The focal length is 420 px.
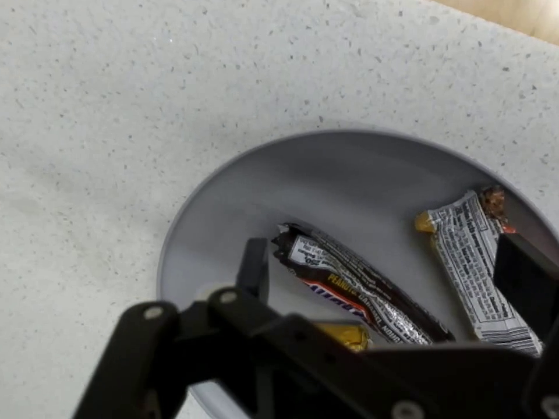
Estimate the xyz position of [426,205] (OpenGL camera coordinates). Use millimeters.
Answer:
(82, 2, -232)

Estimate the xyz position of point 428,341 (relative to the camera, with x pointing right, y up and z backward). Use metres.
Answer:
(0.084, -0.074, -0.236)

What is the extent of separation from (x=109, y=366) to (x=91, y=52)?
0.761ft

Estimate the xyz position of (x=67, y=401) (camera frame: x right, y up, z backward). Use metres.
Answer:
(-0.188, -0.171, -0.391)

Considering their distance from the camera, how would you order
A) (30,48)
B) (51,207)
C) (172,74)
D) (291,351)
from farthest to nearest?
1. (51,207)
2. (30,48)
3. (172,74)
4. (291,351)

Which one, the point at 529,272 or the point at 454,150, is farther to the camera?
the point at 454,150

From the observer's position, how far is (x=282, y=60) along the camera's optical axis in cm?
23.3

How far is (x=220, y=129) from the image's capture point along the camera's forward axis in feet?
0.85

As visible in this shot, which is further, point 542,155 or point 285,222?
point 285,222

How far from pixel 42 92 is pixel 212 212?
5.48 inches

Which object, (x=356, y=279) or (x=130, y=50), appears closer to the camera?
(x=356, y=279)

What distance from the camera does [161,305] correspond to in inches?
4.42

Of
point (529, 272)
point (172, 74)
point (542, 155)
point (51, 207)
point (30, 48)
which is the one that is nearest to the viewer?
point (529, 272)

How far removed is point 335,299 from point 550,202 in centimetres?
12.9

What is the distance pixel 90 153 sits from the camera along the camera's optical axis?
0.29m

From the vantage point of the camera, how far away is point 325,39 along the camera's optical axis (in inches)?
8.78

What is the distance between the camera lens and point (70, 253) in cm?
33.0

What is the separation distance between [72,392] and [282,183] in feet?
0.94

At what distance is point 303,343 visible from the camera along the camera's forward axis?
0.09 metres

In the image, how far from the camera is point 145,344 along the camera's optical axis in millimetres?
96

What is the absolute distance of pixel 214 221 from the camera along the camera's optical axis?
0.895 ft

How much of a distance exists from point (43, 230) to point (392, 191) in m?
0.26

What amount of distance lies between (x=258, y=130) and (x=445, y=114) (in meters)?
0.10
